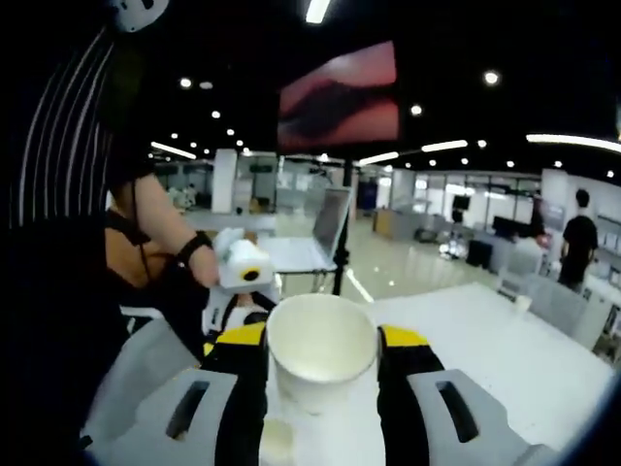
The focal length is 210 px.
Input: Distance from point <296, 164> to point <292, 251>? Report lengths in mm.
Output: 5144
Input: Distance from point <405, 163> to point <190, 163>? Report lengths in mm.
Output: 6191
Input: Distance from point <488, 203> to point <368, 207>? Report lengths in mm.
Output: 3374
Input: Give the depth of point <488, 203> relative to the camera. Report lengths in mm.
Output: 3865
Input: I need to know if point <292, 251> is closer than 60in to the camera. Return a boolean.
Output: true
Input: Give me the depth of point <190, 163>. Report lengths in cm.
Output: 489.3
